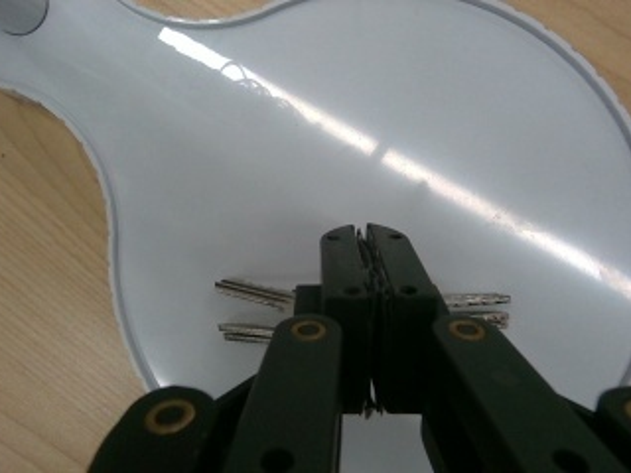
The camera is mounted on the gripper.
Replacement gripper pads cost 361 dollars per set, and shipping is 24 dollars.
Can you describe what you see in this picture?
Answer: My black gripper is over a shiny pale grey, paddle-shaped surface on light wood, with thin silver metal pieces showing on both sides of the jaws.
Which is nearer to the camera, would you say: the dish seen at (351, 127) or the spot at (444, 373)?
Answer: spot at (444, 373)
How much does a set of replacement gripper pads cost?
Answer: 361 dollars
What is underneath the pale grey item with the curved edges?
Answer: A light wooden surface
